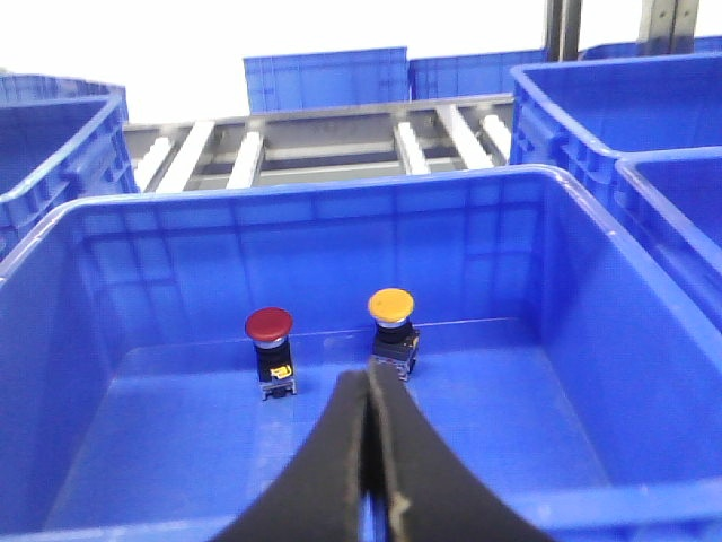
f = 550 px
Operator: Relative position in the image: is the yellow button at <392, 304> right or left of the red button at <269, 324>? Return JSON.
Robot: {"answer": "right"}
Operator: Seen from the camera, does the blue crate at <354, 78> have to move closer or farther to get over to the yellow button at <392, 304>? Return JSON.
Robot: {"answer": "closer"}
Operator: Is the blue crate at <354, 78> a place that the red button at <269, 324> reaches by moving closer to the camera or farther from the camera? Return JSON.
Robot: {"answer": "farther"}
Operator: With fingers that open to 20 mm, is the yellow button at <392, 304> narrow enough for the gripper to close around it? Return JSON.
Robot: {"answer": false}
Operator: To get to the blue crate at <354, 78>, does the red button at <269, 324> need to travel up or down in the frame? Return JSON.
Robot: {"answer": "up"}
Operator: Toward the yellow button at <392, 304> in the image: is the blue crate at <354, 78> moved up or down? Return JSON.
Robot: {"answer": "down"}
